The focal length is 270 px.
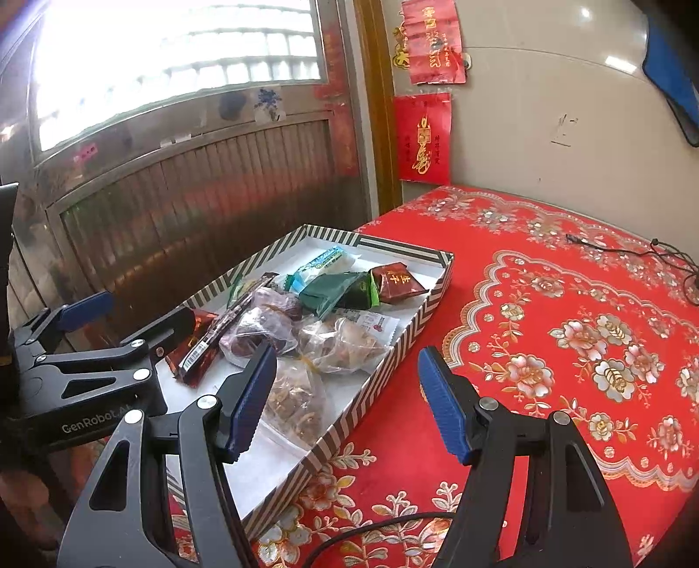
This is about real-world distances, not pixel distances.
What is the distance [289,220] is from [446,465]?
21.77 inches

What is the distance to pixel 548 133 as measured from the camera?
16.35 inches

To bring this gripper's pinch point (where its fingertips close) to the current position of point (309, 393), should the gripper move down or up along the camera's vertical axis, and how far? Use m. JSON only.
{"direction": "down", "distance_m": 0.035}

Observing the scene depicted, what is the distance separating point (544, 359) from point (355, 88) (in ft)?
2.341

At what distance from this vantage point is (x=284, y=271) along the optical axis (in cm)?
35.0

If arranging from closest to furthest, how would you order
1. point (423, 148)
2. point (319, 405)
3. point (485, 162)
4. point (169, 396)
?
point (319, 405), point (169, 396), point (485, 162), point (423, 148)

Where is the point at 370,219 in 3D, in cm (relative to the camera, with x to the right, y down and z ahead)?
(7.3, -20.0, 79.5)

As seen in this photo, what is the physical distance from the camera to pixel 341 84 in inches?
21.48

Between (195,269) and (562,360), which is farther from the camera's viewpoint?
(195,269)

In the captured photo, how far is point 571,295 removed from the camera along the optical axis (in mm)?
242

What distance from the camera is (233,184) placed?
1.483 feet

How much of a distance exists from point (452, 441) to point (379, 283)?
0.203 meters

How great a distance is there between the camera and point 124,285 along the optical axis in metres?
0.343

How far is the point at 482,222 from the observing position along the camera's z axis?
42.6 centimetres

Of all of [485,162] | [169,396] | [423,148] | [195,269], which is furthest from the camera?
[423,148]

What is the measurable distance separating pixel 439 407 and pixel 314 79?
0.664 metres

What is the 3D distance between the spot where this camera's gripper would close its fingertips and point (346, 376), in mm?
82

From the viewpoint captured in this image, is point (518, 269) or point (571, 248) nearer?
point (518, 269)

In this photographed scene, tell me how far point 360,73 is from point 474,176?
406mm

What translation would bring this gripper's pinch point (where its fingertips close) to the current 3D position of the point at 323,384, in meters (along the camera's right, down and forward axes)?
(-0.018, 0.040, 0.069)

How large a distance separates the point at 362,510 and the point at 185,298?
0.464 metres

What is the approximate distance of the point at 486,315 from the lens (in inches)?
9.62

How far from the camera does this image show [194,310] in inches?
10.29

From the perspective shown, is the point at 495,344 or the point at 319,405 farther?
the point at 495,344

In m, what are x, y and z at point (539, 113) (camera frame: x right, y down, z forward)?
(0.447, -0.398, 0.401)

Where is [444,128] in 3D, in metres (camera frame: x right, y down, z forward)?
(0.250, -0.402, 0.569)

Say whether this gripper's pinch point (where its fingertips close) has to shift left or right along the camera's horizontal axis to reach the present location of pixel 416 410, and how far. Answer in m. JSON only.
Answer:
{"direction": "right", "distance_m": 0.051}
